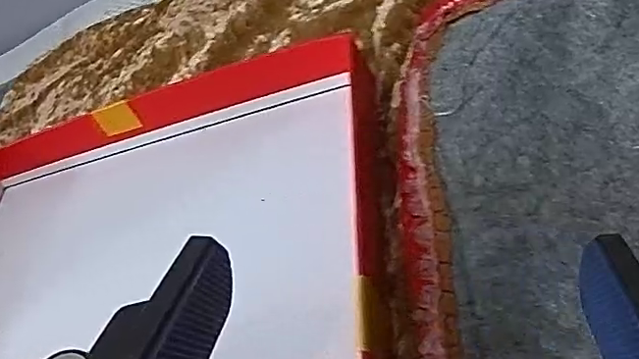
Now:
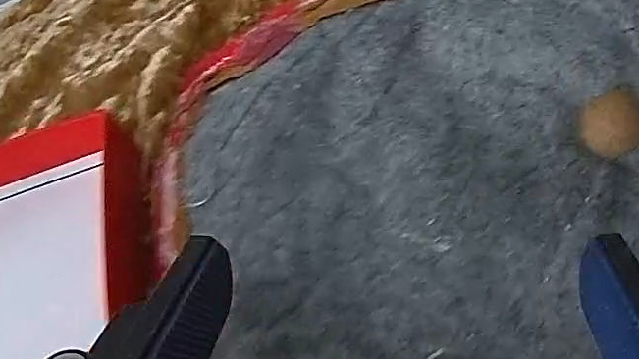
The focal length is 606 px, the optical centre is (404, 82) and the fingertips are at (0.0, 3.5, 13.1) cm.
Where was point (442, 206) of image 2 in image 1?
out of view
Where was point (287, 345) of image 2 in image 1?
[526, 243]
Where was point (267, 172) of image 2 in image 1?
[512, 88]
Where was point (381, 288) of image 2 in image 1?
[614, 194]
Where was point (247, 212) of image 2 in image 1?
[493, 122]
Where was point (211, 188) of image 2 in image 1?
[459, 100]
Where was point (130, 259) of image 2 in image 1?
[369, 168]
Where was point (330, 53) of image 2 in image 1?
out of view
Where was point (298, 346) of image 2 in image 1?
[537, 244]
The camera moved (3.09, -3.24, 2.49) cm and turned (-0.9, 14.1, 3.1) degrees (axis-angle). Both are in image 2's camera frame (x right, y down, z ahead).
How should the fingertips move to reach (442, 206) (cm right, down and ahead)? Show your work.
In image 1: out of view, so can't triangulate
Depth by eye ≈ 19.1 cm
Right of the camera = (x - centre x) * depth / focal length = (442 - 404) * 19.1 / 606 = 1.2 cm
Down from the camera = (y - centre y) * depth / focal length = (206 - 82) * 19.1 / 606 = 3.9 cm
Offset = (right, down, depth) - fingertips = (1.2, 3.9, 19.1) - (0.0, 3.5, 13.1) = (1.2, 0.4, 6.0) cm
If I closed now, would that point be between the fingertips? no
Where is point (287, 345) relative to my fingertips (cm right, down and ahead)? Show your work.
In image 1: (526, 243)
Lens distortion: too large to triangulate
Depth by eye ≈ 17.2 cm
Right of the camera ≈ -3.6 cm
Down from the camera ≈ 8.1 cm
Offset = (right, down, depth) - fingertips = (-3.6, 8.1, 17.2) - (0.0, 3.5, 13.1) = (-3.6, 4.6, 4.1) cm
If I closed now, would that point be between the fingertips? no
